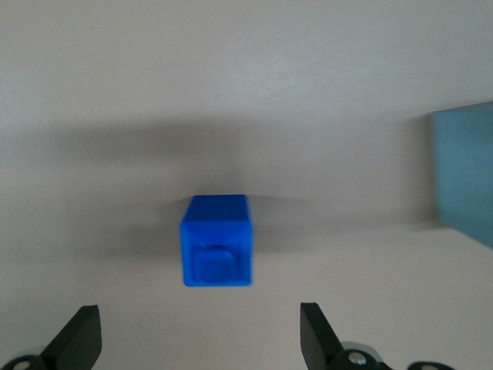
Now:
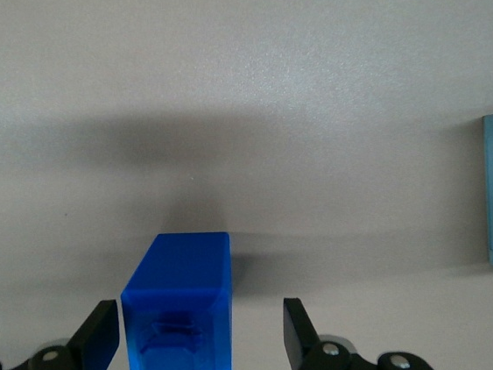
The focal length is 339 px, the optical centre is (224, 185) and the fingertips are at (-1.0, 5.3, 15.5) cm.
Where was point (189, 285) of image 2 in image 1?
[225, 220]
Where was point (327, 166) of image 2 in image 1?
[318, 147]
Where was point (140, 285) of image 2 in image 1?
[192, 219]
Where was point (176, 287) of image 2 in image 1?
[216, 220]
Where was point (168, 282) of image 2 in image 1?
[210, 218]
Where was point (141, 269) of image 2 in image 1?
[190, 211]
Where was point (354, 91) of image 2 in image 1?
[339, 92]
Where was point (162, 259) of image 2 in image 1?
[201, 208]
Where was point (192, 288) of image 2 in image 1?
[227, 221]
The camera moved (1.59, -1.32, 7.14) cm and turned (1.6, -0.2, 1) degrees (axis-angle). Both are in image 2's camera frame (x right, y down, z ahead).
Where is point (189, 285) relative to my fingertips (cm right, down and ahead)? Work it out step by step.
Same point in image 1: (225, 220)
Lens distortion: small
With the camera's turn undone = (225, 220) rotated by (-1.6, 0.2, -1) degrees = (227, 230)
Shift in y = 230 - 285 = -55 px
Pixels from centre = 230 - 185 = 45 px
Depth = (focal length × move down - pixels from centre × move ahead) / shift = (339 × (-1.32) - 45 × 7.14) / (-55) = (-447.48 - 321.3) / (-55) = -768.78 / (-55) = 14.0 cm
Right of the camera = (x - centre x) × depth / focal length = (189 - 224) × 14.0 / 339 = -1.4 cm
Down from the camera = (y - centre y) × depth / focal length = (285 - 185) × 14.0 / 339 = 4.1 cm
From the fingertips = (right, down, depth) - fingertips = (-1.4, 4.1, 14.0) - (-1.0, 5.3, 15.5) = (-0.4, -1.2, -1.5) cm
Between the fingers? maybe
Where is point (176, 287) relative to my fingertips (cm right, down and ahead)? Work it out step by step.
Same point in image 1: (216, 220)
Lens distortion: small
With the camera's turn undone = (216, 220) rotated by (-1.6, 0.2, -1) degrees = (218, 230)
Shift in y = 230 - 287 = -57 px
Pixels from centre = 230 - 185 = 45 px
Depth = (focal length × move down - pixels from centre × move ahead) / shift = (339 × (-1.32) - 45 × 7.14) / (-57) = (-447.48 - 321.3) / (-57) = -768.78 / (-57) = 13.5 cm
Right of the camera = (x - centre x) × depth / focal length = (176 - 224) × 13.5 / 339 = -1.9 cm
Down from the camera = (y - centre y) × depth / focal length = (287 - 185) × 13.5 / 339 = 4.1 cm
From the fingertips = (right, down, depth) - fingertips = (-1.9, 4.1, 13.5) - (-1.0, 5.3, 15.5) = (-0.9, -1.2, -2.0) cm
Between the fingers? maybe
